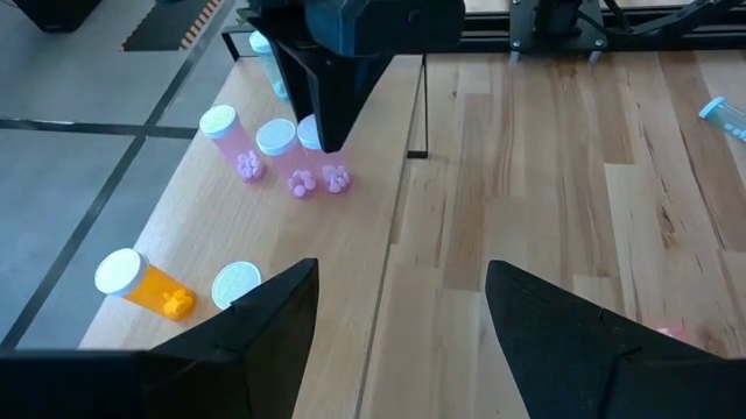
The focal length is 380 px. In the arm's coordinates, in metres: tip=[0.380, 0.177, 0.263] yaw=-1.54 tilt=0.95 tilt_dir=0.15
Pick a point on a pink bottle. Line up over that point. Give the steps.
Pink bottle: pixel (222, 127)
Where the gripper would land: (440, 404)
Error right in the image ≈ -0.127 m
Error up in the image ≈ 0.150 m
Image right, in the arm's axes = (cos(yaw), sin(yaw)) = (cos(-1.54), sin(-1.54)) = (0.031, -1.000)
Image up, in the arm's axes = (-sin(yaw), cos(yaw)) = (1.000, 0.031)
Move = error right * image right + error up * image up = -0.127 * (0.031, -1.000) + 0.150 * (1.000, 0.031) = (0.146, 0.132) m
Goal = tip + move = (0.380, 0.177) + (0.146, 0.132) = (0.526, 0.309) m
Length of the move = sqrt(0.146^2 + 0.132^2) = 0.197 m
Lined up before moving (within 0.02 m)? 0.197 >= 0.02, so no
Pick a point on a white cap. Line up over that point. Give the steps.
White cap: pixel (120, 272)
Where the gripper would land: (440, 404)
Error right in the image ≈ -0.164 m
Error up in the image ≈ 0.043 m
Image right, in the arm's axes = (cos(yaw), sin(yaw)) = (cos(-1.54), sin(-1.54)) = (0.031, -1.000)
Image up, in the arm's axes = (-sin(yaw), cos(yaw)) = (1.000, 0.031)
Move = error right * image right + error up * image up = -0.164 * (0.031, -1.000) + 0.043 * (1.000, 0.031) = (0.038, 0.165) m
Goal = tip + move = (0.380, 0.177) + (0.038, 0.165) = (0.418, 0.342) m
Length of the move = sqrt(0.038^2 + 0.165^2) = 0.169 m
Lined up before moving (within 0.02 m)? 0.169 >= 0.02, so no
